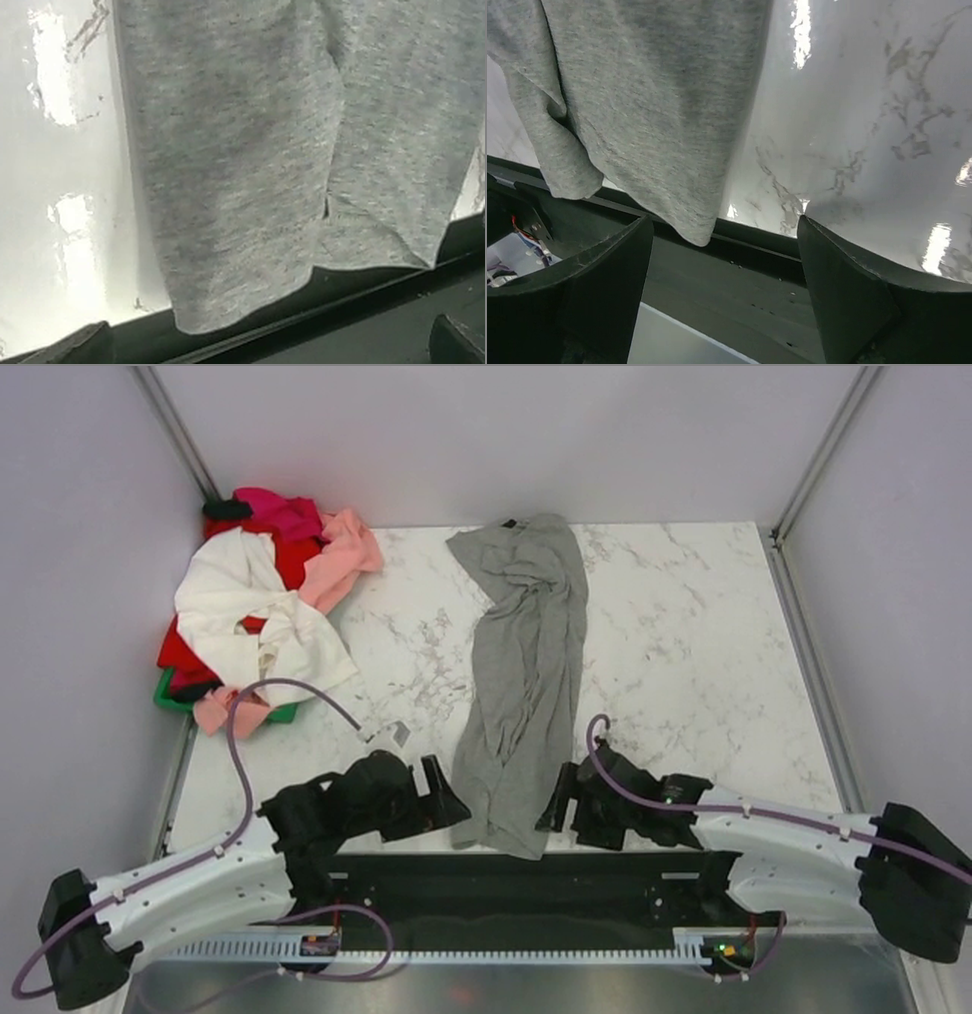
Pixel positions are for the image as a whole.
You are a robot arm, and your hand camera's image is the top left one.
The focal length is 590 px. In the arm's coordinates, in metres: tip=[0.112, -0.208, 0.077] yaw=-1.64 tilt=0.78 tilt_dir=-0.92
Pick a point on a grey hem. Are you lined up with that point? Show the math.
Grey hem: pixel (297, 98)
Spot straight below the gripper: (161, 265)
Error right in the image ≈ 0.052 m
Error up in the image ≈ 0.051 m
Image right, in the arm's axes = (cos(yaw), sin(yaw)) = (cos(-1.64), sin(-1.64)) = (-0.069, -0.998)
Image up, in the arm's axes = (-sin(yaw), cos(yaw)) = (0.998, -0.069)
Move = error right × image right + error up × image up = 0.052 × (-0.069, -0.998) + 0.051 × (0.998, -0.069) = (0.047, -0.055) m
New position = tip + move = (0.112, -0.208) + (0.047, -0.055) = (0.159, -0.263) m
Length of the move = √(0.047² + (-0.055)²) = 0.072 m
Lined up (within 0.02 m)? 0.072 ≥ 0.02, so no
